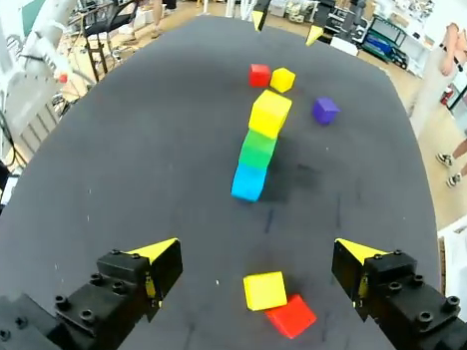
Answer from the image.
Q1. To slip past the purple cube located at <325, 110> without contact, should the gripper travel along the right or left part of the frame?
A1. left

Q2. Subtracting the camera distance of the red cube located at <292, 317> from that of the purple cube located at <325, 110>, is the result negative or positive?
A2. positive

Q3. With one ping from a sonar on the camera, would it pick up the echo off the red cube located at <292, 317> before the one off the end yellow cube located at <283, 78>?
A3. yes

